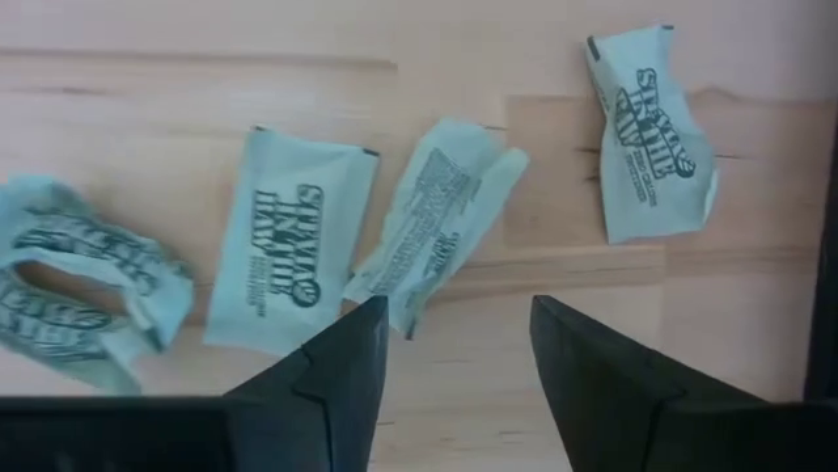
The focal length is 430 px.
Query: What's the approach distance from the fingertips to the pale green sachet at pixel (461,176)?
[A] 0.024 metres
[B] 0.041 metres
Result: [A] 0.024 metres
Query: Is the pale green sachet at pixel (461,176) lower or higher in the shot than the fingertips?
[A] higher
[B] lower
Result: [A] higher
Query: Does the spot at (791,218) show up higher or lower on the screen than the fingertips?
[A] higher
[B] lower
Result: [A] higher
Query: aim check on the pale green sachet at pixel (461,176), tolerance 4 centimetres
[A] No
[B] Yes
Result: [B] Yes
